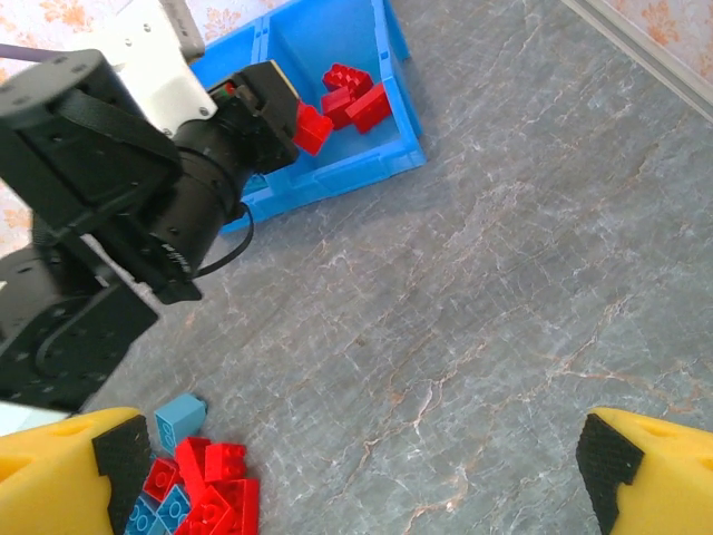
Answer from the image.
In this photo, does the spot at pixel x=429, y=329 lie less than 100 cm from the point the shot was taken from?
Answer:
Yes
